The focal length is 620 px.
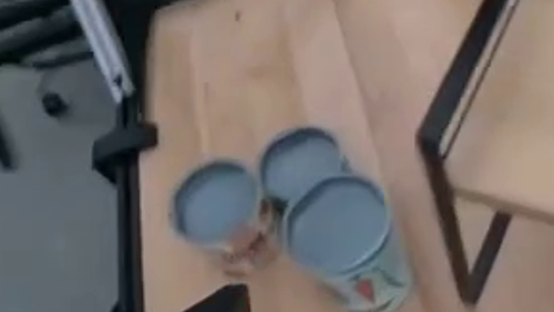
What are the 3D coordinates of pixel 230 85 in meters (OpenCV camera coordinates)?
(-0.039, -0.061, 0.560)

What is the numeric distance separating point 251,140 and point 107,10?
22.8 cm

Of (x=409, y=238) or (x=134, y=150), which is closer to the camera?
(x=409, y=238)

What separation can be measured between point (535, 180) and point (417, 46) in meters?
0.277

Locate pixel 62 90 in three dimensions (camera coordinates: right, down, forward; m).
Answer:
(-0.634, -0.191, 1.980)

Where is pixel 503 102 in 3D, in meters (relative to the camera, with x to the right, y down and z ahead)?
(0.105, -0.025, 0.277)

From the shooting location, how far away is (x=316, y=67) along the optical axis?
21.09 inches

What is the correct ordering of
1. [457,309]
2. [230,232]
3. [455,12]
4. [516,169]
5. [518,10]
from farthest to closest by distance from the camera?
1. [455,12]
2. [230,232]
3. [457,309]
4. [518,10]
5. [516,169]

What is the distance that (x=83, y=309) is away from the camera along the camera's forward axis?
4.932 feet

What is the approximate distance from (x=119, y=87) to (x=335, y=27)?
0.679 ft

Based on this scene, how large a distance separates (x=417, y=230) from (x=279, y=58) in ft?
0.707

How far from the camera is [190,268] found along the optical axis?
467mm

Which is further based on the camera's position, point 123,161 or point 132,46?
point 132,46

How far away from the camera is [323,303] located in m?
0.412

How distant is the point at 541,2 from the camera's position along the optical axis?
301 millimetres

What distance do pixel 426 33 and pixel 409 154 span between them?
0.120 meters

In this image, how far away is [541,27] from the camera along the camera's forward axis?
0.292 m

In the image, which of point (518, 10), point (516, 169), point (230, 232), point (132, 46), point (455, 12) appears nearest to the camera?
point (516, 169)

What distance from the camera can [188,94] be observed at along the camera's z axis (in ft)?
1.878

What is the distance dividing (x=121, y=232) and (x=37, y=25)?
0.900 feet

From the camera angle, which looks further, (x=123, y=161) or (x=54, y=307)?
(x=54, y=307)

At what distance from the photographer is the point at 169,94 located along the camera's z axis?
58.1 centimetres

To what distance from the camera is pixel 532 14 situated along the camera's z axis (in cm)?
29.9
